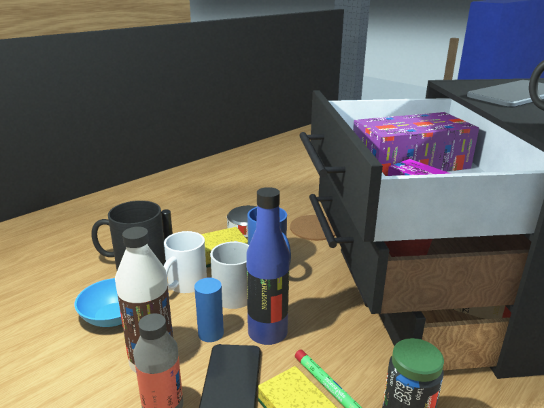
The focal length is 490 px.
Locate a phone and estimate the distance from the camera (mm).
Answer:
[506,94], 709 mm

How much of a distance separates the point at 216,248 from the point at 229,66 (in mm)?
710

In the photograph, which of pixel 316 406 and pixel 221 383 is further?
pixel 221 383

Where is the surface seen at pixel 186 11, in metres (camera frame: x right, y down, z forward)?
(-0.354, -0.800, 2.022)

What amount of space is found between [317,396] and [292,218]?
1.669ft

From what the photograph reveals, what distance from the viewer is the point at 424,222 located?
0.546 metres

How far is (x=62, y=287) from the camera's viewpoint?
827mm

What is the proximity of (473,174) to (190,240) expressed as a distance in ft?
1.600

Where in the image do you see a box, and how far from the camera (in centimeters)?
(419, 140), 68.9 centimeters

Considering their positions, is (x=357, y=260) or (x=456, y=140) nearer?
(x=357, y=260)

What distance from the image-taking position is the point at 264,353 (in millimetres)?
691

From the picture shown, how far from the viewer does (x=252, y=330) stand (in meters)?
0.708

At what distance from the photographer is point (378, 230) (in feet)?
1.785

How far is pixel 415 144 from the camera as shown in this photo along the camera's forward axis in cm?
69.0

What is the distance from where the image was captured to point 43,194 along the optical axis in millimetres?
1080

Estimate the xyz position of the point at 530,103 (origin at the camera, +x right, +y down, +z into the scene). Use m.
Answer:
(0.370, -0.145, 0.697)

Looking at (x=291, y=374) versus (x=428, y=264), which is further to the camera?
(x=291, y=374)

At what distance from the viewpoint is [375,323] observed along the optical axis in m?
0.751

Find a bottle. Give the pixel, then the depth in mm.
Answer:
(157, 364), 548 mm

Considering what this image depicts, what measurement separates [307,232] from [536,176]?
1.691 feet

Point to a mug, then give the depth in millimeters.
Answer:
(231, 273), 750 millimeters
